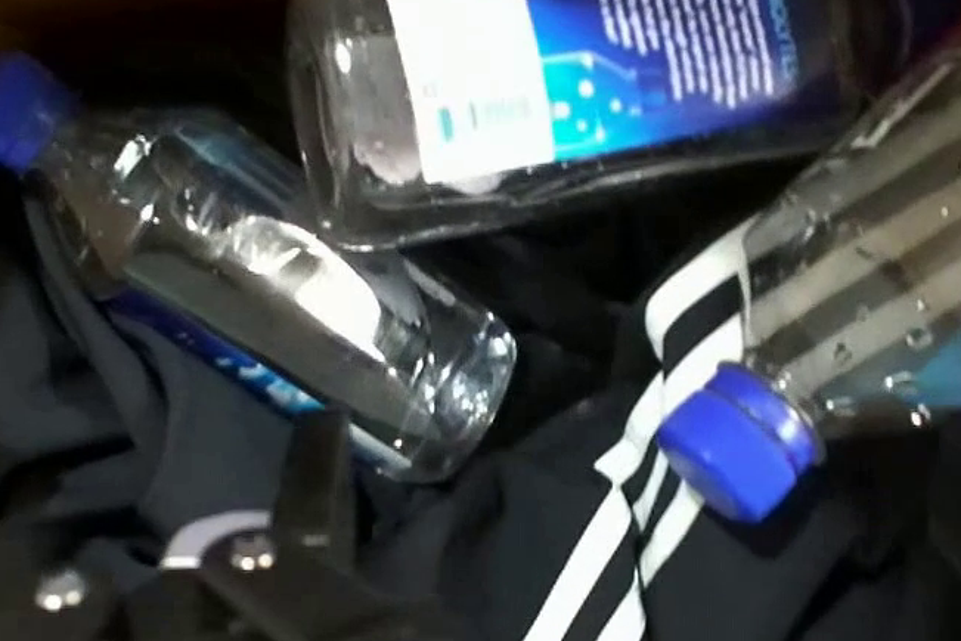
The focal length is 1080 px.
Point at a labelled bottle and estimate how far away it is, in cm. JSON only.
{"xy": [591, 65], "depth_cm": 24.3}
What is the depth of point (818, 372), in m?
0.238
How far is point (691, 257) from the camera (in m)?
0.285
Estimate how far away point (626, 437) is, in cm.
33.2
